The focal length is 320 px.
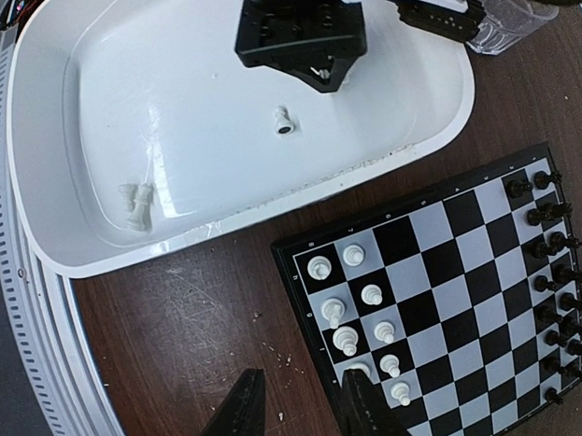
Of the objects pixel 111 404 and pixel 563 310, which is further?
pixel 111 404

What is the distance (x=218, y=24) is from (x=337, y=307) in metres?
0.27

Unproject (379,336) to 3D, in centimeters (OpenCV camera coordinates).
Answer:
(6.8, 9.2, 22.7)

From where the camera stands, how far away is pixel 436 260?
0.23 m

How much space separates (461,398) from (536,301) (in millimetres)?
114

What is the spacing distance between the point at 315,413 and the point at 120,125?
1.059 feet

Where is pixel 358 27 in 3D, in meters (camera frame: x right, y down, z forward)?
(0.031, -0.090, 0.129)

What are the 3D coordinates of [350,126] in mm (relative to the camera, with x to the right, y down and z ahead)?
(49, -76, 252)

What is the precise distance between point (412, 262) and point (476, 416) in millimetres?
179

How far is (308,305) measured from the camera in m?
0.24

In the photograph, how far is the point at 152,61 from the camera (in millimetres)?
263

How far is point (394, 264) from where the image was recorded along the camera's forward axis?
236 millimetres

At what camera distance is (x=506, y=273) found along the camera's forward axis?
231 mm

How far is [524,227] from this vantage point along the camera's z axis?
9.07 inches

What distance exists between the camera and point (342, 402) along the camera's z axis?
0.769ft

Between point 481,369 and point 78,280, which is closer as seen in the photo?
point 481,369

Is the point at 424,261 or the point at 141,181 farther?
the point at 141,181

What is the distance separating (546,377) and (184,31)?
0.51 m

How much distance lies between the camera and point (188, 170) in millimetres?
258

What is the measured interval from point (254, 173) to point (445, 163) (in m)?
0.16

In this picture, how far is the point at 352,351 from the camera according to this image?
0.716 ft
